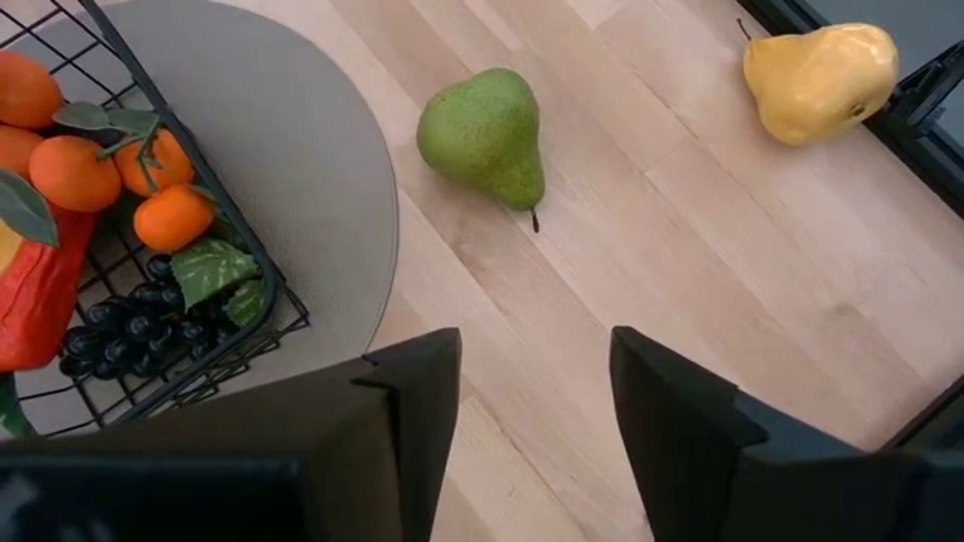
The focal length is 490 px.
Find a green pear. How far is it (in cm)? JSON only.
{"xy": [482, 134], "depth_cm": 29.2}
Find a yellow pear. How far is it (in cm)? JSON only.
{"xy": [817, 76], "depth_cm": 30.0}
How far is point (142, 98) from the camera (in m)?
0.370
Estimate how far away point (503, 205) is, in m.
0.349
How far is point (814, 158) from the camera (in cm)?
35.0
